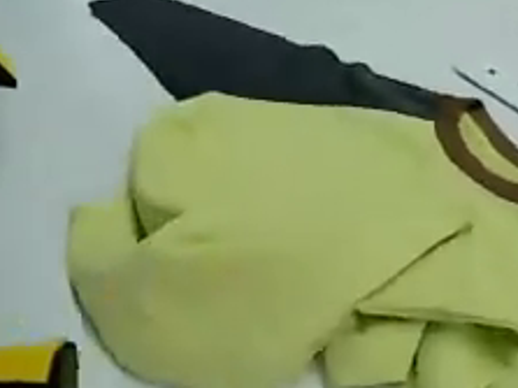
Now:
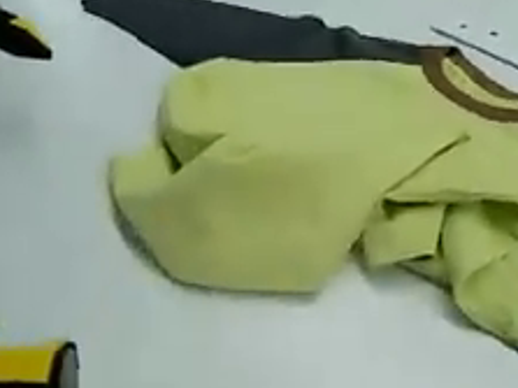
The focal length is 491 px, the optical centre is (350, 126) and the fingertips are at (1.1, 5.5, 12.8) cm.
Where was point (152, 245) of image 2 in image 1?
[98, 324]
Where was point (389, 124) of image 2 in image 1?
[384, 200]
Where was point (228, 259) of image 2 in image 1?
[178, 352]
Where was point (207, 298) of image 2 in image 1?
out of view
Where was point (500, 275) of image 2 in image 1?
out of view
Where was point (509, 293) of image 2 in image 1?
out of view
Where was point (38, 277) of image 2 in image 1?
out of view
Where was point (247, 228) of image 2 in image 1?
[202, 320]
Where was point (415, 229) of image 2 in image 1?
[387, 348]
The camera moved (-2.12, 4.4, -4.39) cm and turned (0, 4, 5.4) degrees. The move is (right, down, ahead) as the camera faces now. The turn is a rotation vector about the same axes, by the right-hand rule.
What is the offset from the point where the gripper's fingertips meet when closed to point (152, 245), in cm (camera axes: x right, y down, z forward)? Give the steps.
Match in image 1: (98, 324)
Lens distortion: too large to triangulate
Depth by eye ≈ 23.7 cm
Right of the camera ≈ -10.4 cm
Down from the camera ≈ 6.2 cm
From the fingertips = (right, down, depth) − fingertips = (-10.4, 6.2, 23.7) − (1.1, 5.5, 12.8) = (-11.5, 0.7, 10.9) cm
Is that point where the fingertips would close? no
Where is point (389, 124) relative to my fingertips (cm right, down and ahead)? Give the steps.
Match in image 1: (384, 200)
Lens distortion: small
Without the rotation = (384, 200) rotated by (0, -4, -5.4) degrees = (357, 198)
Disparity in y = 198 − 124 = 74 px
Pixels from centre = 198 − 126 = 72 px
Depth = (focal length × move down − pixels from centre × move ahead) / disparity = (491 × 4.4 − 72 × (-4.39)) / 74 = (2160.4 − (-316.08)) / 74 = 2476.48 / 74 = 33.5 cm
Right of the camera = (x − centre x) × depth / focal length = (389 − 350) × 33.5 / 491 = 2.7 cm
Down from the camera = (y − centre y) × depth / focal length = (124 − 126) × 33.5 / 491 = -0.1 cm
From the fingertips = (right, down, depth) − fingertips = (2.7, -0.1, 33.5) − (1.1, 5.5, 12.8) = (1.6, -5.6, 20.7) cm
Is that point where the fingertips would close? no
